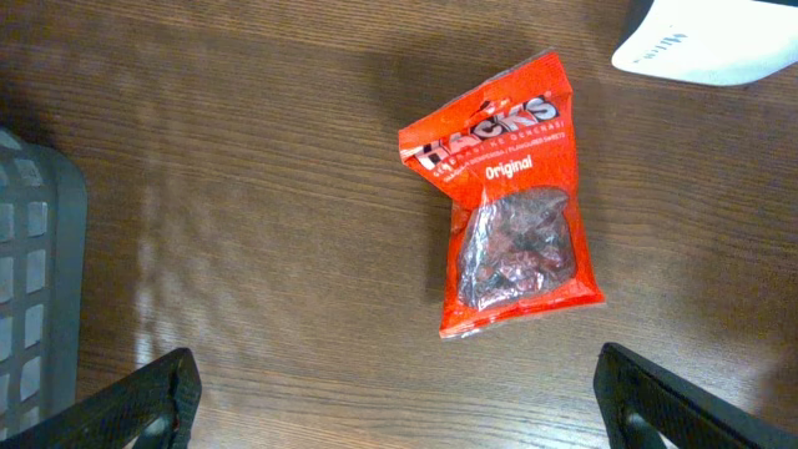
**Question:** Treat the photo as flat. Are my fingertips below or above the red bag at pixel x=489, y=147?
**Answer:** below

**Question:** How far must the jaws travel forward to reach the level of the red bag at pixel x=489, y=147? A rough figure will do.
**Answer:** 0.15 m

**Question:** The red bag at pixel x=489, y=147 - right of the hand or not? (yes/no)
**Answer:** yes

